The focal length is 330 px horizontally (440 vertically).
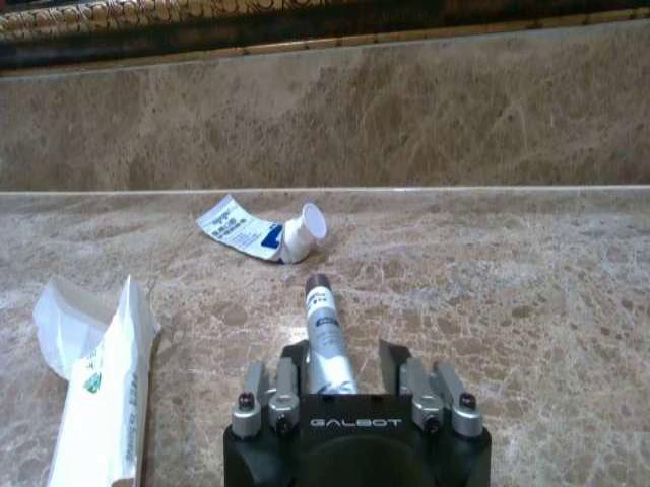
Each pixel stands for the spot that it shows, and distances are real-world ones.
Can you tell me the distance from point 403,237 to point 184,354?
0.206 metres

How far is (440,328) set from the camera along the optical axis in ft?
0.778

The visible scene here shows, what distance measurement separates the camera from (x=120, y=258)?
1.138 feet

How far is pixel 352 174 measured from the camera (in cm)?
39.4

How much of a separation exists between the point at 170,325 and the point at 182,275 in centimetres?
5.6

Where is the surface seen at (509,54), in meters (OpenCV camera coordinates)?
(0.178, -0.144, 0.324)

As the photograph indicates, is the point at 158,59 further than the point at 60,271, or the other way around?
the point at 158,59

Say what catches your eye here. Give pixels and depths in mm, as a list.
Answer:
- tabletop (507, 294): 254 mm
- small tube (325, 336): 210 mm

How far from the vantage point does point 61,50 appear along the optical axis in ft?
1.336

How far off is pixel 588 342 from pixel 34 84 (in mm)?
636

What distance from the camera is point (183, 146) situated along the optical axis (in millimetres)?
425

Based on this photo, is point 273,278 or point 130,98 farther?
point 130,98

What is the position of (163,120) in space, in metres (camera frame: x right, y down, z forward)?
(-0.209, -0.123, 0.418)

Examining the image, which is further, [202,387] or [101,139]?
[101,139]

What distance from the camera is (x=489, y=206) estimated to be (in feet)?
1.126

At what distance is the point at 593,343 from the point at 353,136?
0.261 m

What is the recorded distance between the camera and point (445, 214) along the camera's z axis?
34.2 centimetres

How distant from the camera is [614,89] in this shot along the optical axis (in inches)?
12.44
